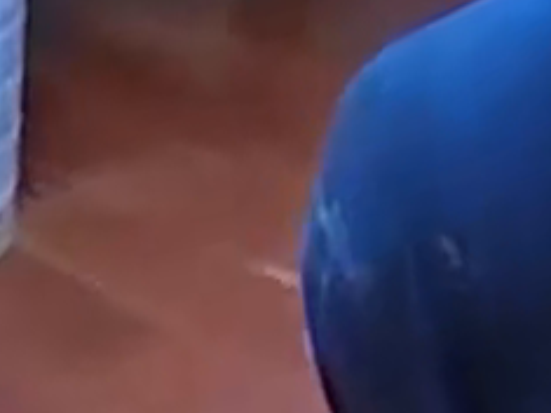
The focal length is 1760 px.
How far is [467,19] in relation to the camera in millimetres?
351

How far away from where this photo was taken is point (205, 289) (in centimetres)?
92.6

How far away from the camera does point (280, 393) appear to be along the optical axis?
2.818 ft

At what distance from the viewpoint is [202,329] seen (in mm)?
903

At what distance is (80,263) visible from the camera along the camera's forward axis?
924mm

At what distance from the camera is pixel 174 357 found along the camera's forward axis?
881 millimetres

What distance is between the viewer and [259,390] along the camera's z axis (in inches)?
33.98

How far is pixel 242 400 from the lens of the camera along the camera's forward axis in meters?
0.857
